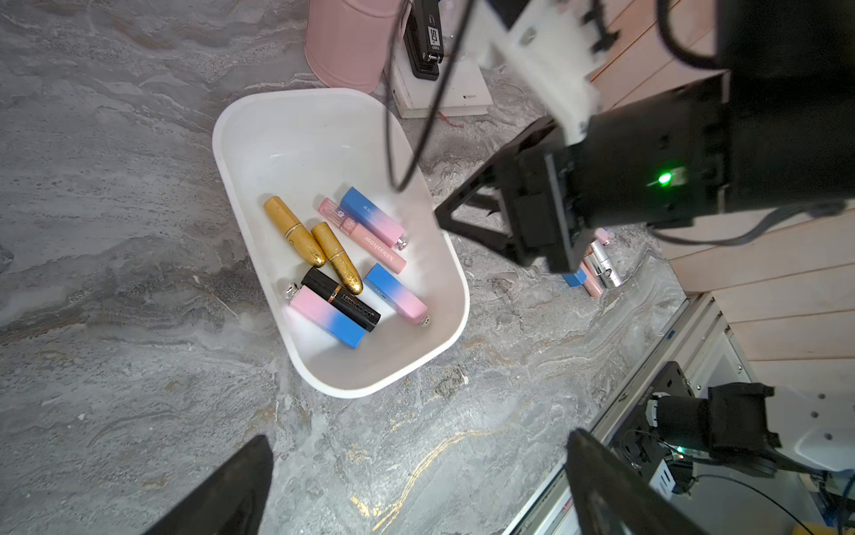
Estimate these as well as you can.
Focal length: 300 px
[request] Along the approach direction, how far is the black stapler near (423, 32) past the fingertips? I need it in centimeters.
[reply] 37.9 cm
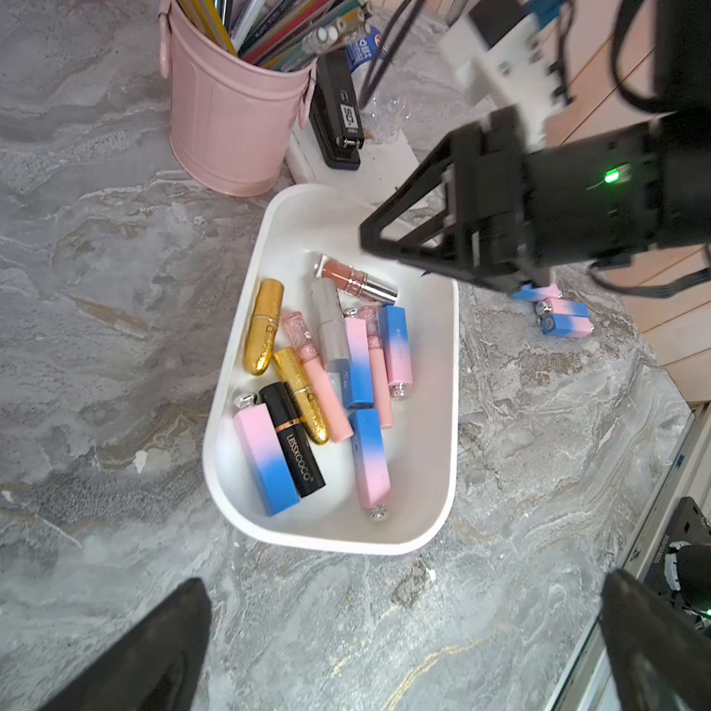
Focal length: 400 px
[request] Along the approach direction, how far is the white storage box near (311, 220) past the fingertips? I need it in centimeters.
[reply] 27.5 cm
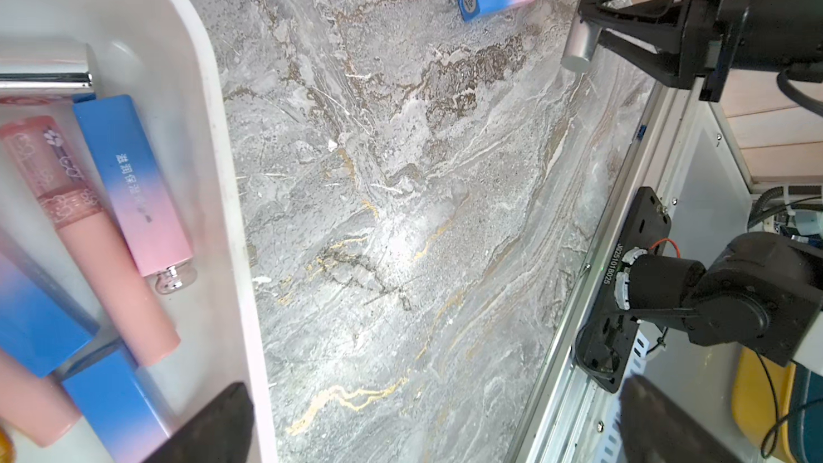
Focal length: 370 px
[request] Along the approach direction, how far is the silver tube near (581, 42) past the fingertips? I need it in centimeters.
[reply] 24.7 cm
